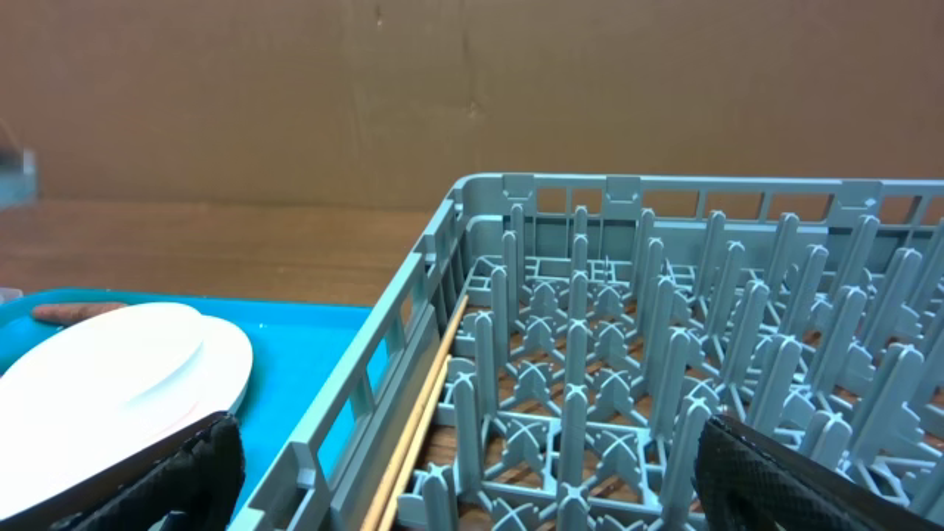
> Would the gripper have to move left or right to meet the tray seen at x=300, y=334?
Easy: left.
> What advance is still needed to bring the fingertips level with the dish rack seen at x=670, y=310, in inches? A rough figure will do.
Around 7 inches to go.
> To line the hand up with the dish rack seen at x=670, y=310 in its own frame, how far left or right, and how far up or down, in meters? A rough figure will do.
Move 0.12 meters to the right and 0.08 meters down.
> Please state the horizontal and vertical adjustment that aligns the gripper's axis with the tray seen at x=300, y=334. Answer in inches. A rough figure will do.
The sideways and vertical offset from the gripper's axis to the tray seen at x=300, y=334 is 6 inches to the left and 6 inches down.
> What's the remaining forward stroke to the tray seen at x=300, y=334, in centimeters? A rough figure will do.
Something like 28 centimeters.
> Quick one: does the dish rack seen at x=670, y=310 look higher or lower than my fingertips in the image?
The dish rack seen at x=670, y=310 is higher in the image.
